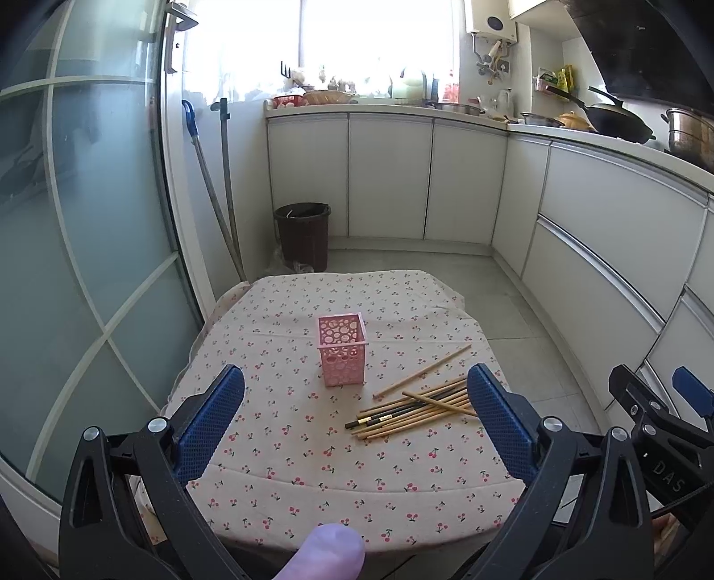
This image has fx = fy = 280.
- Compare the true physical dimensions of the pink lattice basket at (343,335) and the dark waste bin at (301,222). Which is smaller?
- The pink lattice basket.
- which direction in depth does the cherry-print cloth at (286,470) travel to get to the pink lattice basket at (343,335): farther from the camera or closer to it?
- Farther.
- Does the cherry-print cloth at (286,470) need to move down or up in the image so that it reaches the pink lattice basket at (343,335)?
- Up.
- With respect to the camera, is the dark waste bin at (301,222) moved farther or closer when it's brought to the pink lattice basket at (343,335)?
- Closer.
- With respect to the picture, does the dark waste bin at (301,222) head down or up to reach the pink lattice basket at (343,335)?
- Down.
